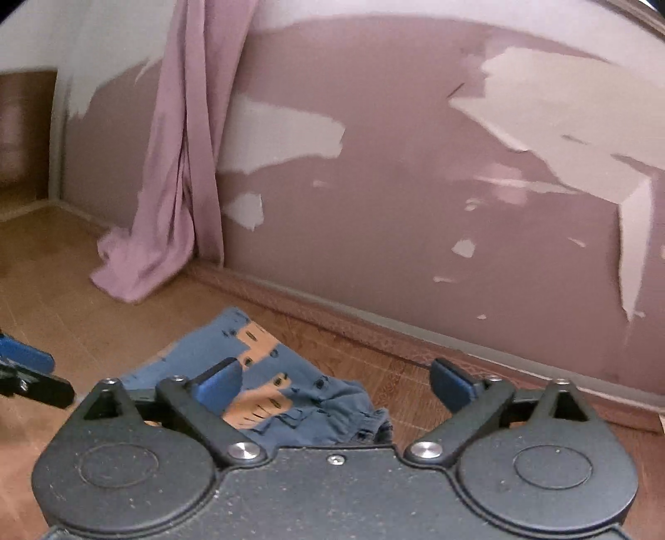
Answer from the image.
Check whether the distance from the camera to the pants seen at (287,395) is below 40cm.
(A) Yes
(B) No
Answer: A
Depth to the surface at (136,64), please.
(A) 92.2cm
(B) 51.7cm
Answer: B
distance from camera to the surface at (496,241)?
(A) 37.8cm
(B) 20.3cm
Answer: A
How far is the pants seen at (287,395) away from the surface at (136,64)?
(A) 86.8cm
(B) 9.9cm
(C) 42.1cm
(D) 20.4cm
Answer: A
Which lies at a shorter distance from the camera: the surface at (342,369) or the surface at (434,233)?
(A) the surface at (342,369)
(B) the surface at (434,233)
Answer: A
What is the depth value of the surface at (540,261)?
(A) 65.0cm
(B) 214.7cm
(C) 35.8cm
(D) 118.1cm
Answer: C
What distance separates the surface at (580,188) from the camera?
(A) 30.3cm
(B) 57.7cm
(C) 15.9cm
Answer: A
